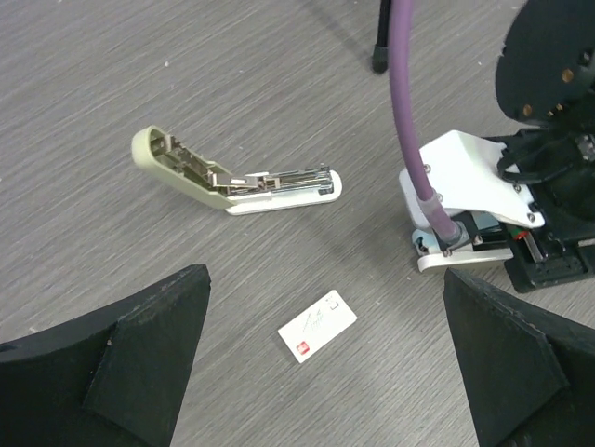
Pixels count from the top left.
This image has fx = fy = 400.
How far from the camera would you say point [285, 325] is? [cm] 33.0 centimeters
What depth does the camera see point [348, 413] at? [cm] 30.6 centimeters
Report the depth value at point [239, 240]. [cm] 35.4 centimeters
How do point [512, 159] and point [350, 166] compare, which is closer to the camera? point [512, 159]
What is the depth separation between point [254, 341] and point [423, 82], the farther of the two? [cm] 7.9 centimeters
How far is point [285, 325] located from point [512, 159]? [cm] 20.9 centimeters
